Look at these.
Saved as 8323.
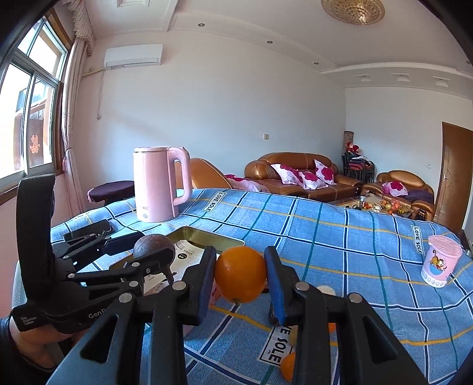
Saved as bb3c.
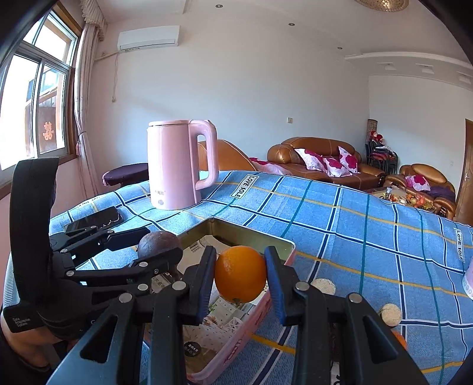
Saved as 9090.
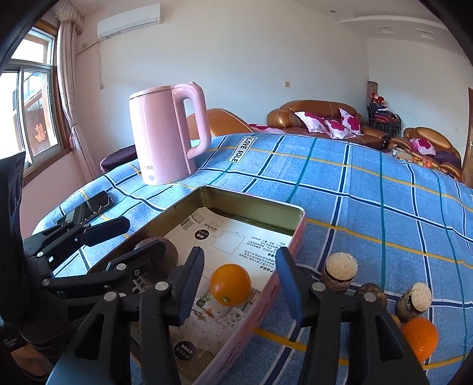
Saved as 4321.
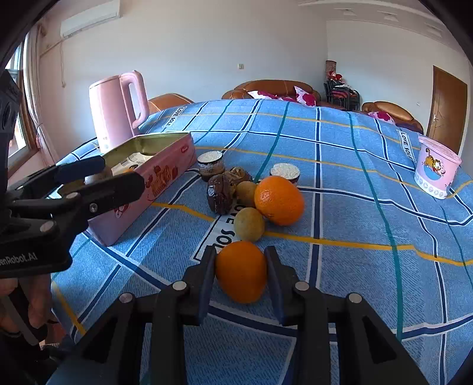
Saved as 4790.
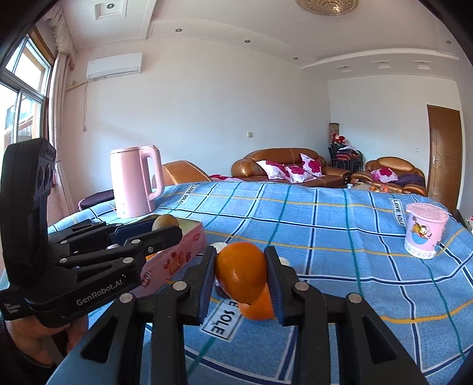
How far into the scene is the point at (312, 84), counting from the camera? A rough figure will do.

about 333 centimetres

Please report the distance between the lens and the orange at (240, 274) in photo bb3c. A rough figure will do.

about 10 centimetres

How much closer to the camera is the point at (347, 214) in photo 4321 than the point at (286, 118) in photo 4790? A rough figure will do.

299 centimetres

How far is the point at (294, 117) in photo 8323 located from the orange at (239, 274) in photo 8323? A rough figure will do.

about 347 centimetres

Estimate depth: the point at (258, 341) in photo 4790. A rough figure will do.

about 14 centimetres

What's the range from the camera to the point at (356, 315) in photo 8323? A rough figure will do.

about 5 centimetres

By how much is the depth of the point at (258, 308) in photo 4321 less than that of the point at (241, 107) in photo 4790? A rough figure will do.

256 centimetres

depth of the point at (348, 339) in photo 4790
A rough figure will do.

about 4 centimetres

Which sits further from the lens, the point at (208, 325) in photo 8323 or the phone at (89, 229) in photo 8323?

the phone at (89, 229) in photo 8323

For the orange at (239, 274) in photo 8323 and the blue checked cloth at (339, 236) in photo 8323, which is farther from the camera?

the blue checked cloth

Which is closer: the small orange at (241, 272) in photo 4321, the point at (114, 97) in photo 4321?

the small orange at (241, 272) in photo 4321

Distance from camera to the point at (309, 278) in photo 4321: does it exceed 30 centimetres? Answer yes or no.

no

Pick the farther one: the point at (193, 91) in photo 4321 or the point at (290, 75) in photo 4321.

the point at (290, 75) in photo 4321

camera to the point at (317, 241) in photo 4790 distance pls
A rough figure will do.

about 31 centimetres

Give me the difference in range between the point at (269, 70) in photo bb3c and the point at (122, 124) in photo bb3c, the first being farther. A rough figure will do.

about 39 centimetres

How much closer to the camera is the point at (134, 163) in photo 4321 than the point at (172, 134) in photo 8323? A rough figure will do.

187 centimetres

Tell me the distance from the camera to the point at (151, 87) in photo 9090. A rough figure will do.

about 165 centimetres

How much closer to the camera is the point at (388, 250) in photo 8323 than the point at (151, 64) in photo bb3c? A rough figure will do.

127 centimetres

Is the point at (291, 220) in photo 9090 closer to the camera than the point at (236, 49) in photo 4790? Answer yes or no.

yes

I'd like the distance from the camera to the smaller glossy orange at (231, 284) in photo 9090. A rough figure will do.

about 13 centimetres

